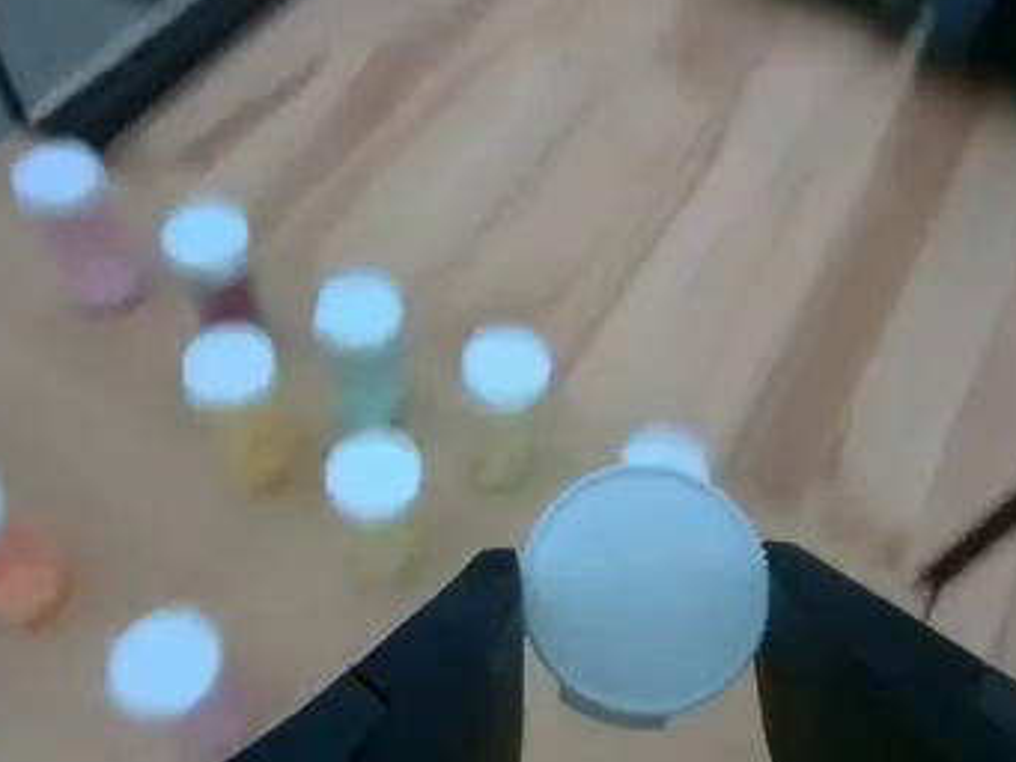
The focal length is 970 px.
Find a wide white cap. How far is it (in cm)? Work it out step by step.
Pixel: (642, 561)
Endpoints: (645, 468), (645, 721)
Size in pixels = 721 − 468 = 253 px
Real size ≈ 2.6 cm
Distance = focal length × real size / size in pixels = 970 × 2.6 / 253 = 10.0 cm
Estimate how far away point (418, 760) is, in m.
0.061
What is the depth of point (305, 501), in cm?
32.7
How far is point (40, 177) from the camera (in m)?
0.306
